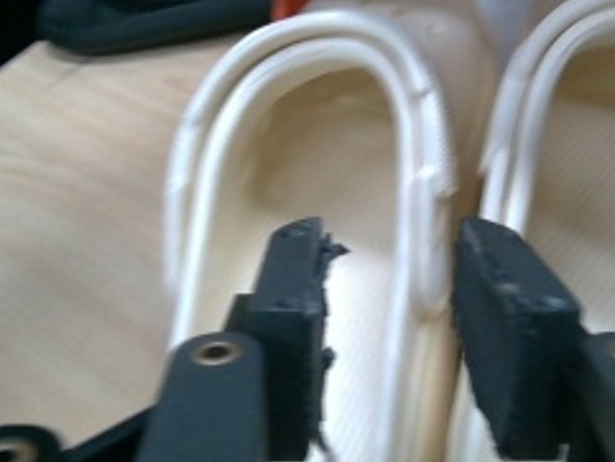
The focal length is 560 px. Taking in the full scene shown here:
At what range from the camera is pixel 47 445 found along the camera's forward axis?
0.207ft

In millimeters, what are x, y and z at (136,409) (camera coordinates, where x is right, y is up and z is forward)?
(-69, -73, 231)

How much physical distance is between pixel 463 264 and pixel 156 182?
0.251 meters

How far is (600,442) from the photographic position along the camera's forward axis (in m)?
0.064

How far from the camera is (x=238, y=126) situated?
183 millimetres

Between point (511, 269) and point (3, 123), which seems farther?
point (3, 123)

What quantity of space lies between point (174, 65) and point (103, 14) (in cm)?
8.9

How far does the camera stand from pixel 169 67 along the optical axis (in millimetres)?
393

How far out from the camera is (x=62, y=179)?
0.343 meters

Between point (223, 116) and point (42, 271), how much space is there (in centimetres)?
17.0

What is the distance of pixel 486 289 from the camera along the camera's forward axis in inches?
3.24

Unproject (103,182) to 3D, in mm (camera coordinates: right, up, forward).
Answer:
(-118, 28, 331)

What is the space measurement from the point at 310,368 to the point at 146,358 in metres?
0.185

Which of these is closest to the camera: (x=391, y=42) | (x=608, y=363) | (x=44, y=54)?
(x=608, y=363)

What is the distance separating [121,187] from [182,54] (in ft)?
0.419

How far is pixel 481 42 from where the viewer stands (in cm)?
21.7

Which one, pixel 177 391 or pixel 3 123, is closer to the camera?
pixel 177 391

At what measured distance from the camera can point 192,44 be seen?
0.406 m

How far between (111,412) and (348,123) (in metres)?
0.152

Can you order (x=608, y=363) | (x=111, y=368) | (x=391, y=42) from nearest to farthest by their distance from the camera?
(x=608, y=363) < (x=391, y=42) < (x=111, y=368)

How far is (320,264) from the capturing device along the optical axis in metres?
0.091

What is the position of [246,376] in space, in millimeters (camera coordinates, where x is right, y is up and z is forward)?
(-7, -18, 68)

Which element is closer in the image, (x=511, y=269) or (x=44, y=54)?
(x=511, y=269)
